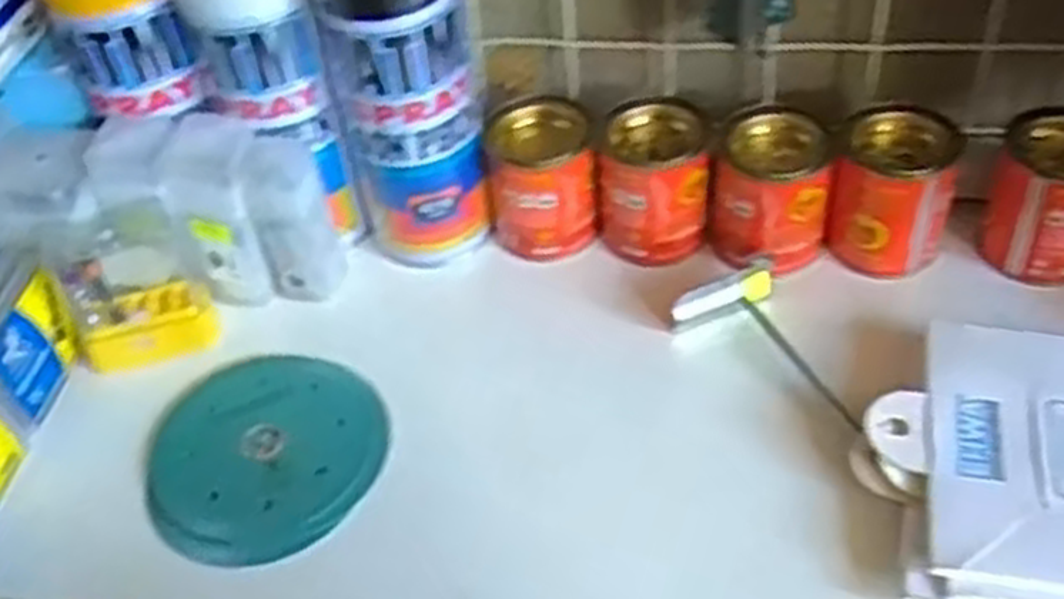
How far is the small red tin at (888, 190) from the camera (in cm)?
55.6
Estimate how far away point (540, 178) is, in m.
0.559
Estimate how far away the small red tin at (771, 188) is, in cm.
56.6
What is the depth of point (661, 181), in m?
0.549
